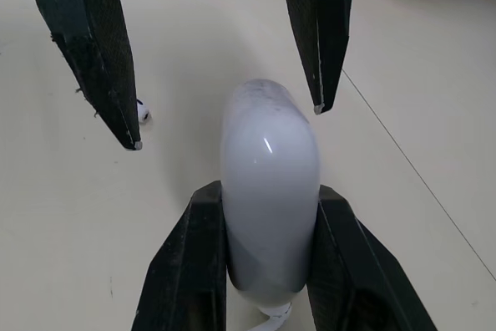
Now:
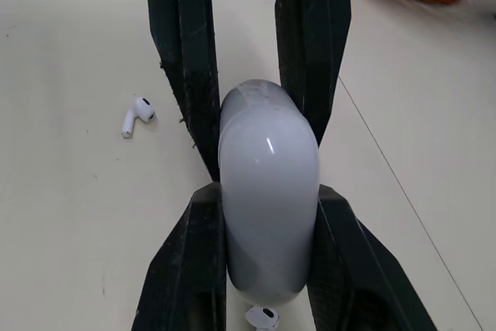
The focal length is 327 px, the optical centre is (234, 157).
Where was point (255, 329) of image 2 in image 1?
[268, 318]
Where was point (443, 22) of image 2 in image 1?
out of view
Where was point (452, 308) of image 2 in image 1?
[474, 281]
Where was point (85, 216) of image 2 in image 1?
[88, 220]
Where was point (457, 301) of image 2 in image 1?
[479, 273]
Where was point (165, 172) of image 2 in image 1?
[164, 170]
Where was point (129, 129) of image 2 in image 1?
hidden
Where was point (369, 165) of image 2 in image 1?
[373, 143]
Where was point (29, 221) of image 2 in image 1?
[33, 229]
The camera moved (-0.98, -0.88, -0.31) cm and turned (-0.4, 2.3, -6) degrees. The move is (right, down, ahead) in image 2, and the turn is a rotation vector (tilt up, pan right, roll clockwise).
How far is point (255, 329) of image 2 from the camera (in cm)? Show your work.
In image 1: (268, 318)
Lens distortion: small
Corrected for the turn = (268, 318) rotated by (0.4, -2.3, 6) degrees = (238, 317)
Shift in x = 238 - 255 = -17 px
Pixels from centre = 238 - 234 = 4 px
Depth = (focal length * move right - pixels from centre * move ahead) / shift = (327 * (-0.98) - 4 * (-0.31)) / (-17) = (-320.46 - (-1.24)) / (-17) = -319.22 / (-17) = 18.8 cm
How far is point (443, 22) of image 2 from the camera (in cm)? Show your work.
In image 1: out of view, so can't triangulate
Estimated depth: about 42.0 cm
